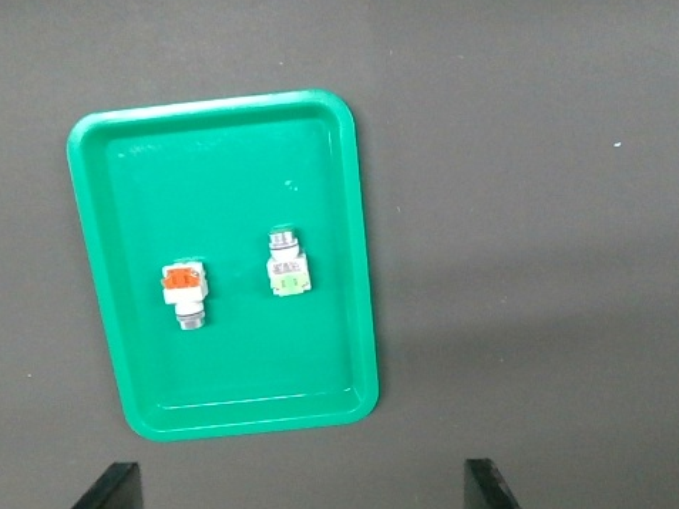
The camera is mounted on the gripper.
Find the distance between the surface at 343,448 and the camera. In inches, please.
It's 23.6 in away.
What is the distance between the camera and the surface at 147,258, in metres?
Somewhere near 0.554 m.
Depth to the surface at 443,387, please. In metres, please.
0.588 m.
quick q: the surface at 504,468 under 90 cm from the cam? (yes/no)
yes
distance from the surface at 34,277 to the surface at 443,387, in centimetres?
I get 43.9 cm.
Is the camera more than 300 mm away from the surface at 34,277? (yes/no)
yes
